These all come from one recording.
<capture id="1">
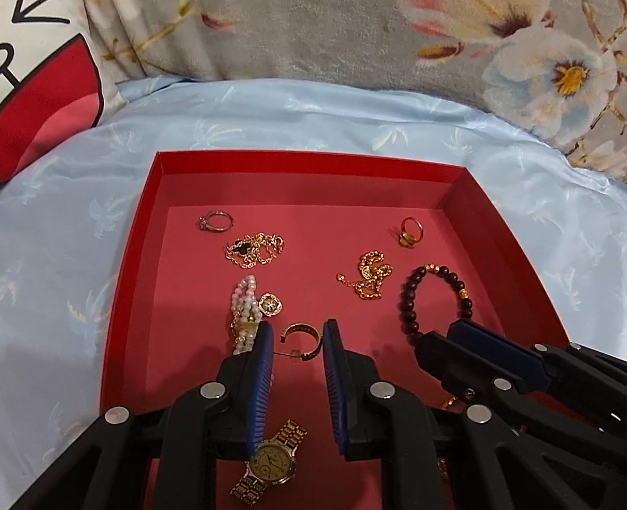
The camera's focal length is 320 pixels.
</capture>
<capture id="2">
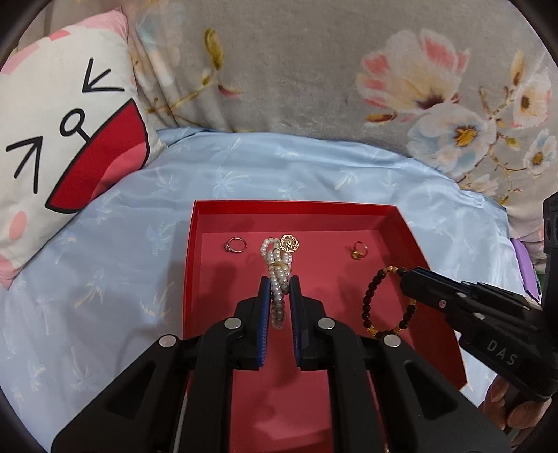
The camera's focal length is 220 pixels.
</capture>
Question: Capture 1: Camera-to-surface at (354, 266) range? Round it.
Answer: 8in.

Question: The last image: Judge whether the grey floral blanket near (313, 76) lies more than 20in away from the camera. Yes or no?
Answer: No.

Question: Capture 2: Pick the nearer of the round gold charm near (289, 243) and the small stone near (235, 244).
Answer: The round gold charm.

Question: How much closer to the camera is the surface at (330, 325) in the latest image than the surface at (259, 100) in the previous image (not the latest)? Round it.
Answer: 9in.

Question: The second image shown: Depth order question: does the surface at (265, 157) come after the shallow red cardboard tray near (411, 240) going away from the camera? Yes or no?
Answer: Yes.

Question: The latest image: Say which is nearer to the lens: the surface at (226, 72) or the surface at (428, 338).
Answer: The surface at (428, 338).

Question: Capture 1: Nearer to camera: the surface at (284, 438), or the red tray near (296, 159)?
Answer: The surface at (284, 438).

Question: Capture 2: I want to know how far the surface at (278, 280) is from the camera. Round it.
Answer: 5in.

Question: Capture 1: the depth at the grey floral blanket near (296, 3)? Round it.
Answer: 10in.

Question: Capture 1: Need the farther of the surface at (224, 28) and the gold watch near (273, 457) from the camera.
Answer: The surface at (224, 28).

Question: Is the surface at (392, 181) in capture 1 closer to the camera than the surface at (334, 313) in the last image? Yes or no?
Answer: No.

